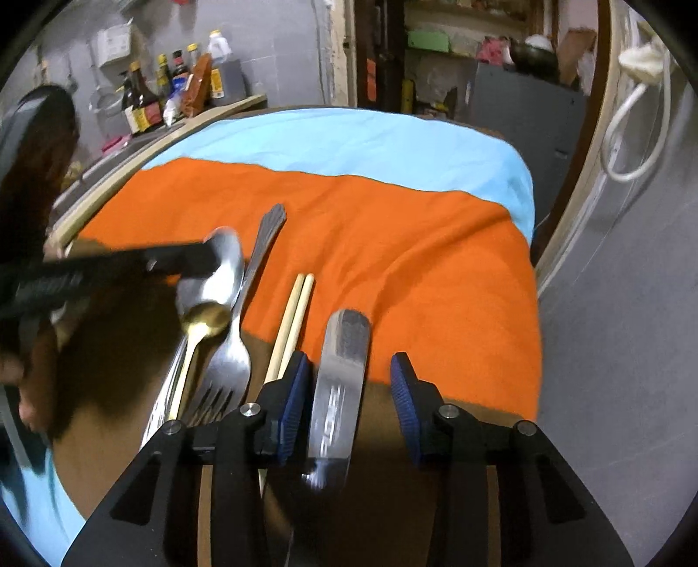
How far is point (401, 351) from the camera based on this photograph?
11.5 cm

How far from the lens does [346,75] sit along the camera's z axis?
52.0 centimetres

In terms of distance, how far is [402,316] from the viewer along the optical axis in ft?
0.446

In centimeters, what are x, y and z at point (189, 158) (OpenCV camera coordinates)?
(-20.0, -17.0, 26.9)

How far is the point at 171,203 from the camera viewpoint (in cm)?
21.7

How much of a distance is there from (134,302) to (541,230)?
1074 millimetres

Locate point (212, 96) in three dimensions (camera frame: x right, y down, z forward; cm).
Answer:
(-38.0, -55.5, 54.0)

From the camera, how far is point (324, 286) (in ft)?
0.489

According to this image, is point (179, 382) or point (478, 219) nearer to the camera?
point (179, 382)

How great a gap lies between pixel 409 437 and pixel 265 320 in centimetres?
9.1

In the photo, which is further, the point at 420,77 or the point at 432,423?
the point at 420,77

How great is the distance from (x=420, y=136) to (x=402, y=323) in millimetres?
220

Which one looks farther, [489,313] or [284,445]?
[489,313]

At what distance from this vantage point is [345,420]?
0.098 m

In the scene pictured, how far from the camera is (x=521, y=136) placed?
0.704 meters

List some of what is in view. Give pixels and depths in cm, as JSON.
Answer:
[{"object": "striped cloth", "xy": [393, 244], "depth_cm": 16.5}, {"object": "fork", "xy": [234, 362], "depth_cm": 11.7}, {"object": "knife", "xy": [343, 371], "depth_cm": 10.9}, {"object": "gold spoon", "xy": [205, 321], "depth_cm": 12.9}, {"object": "silver spoon", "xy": [224, 268], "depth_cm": 14.4}]

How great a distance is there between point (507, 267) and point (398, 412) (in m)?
0.123

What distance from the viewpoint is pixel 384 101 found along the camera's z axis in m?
1.121
